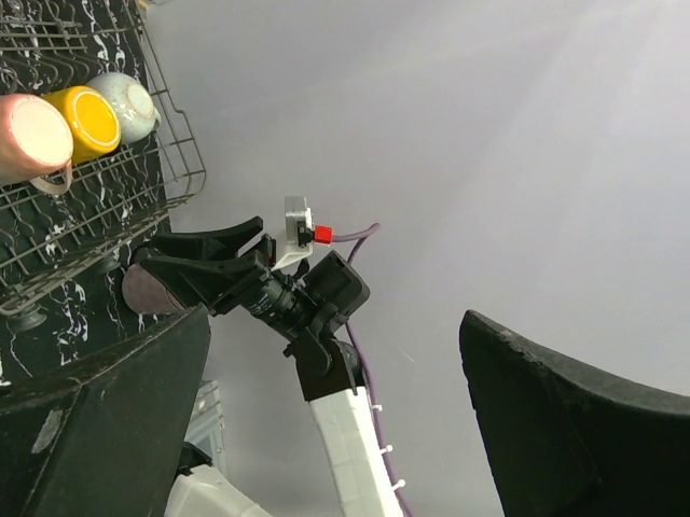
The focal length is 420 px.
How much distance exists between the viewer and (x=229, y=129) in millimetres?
776

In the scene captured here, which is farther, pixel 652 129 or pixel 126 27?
pixel 126 27

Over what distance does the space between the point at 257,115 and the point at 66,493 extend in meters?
0.756

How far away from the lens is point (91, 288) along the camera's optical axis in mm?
592

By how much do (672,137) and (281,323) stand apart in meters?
0.576

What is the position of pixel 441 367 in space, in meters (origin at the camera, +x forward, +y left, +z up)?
(0.692, -0.171, -0.175)

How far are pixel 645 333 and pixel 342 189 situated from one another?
50.2 cm

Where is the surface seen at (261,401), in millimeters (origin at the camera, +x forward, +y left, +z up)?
(805, 145, -267)

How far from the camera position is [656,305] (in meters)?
0.587

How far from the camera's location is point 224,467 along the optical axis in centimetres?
82.9

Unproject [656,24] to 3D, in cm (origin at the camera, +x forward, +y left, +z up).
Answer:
(56.6, -43.1, 32.1)

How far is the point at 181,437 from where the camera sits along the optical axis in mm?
125

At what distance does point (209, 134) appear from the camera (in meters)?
0.786

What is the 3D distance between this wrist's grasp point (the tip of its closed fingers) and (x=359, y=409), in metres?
0.332

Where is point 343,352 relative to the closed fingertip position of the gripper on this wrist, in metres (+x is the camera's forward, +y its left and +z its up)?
(0.315, -0.009, -0.081)

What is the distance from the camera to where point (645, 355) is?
59.7 cm

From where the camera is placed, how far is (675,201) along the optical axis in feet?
1.870

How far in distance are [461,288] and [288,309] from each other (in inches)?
12.34

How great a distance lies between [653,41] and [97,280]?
33.13 inches

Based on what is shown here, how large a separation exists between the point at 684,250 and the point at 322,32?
645 millimetres

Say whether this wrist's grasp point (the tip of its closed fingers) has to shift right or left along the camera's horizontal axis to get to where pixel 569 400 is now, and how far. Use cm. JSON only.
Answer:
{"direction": "right", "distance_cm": 4.4}

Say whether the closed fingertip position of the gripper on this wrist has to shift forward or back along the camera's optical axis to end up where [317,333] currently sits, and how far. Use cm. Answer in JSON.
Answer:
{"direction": "forward", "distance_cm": 31.9}

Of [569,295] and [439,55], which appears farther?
[439,55]

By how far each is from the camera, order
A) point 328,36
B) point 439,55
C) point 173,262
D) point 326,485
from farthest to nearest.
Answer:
point 326,485 > point 328,36 > point 439,55 > point 173,262

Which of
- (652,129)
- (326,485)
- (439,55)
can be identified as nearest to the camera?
(652,129)

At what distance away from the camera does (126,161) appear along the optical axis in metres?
0.683

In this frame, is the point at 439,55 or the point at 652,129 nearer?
the point at 652,129
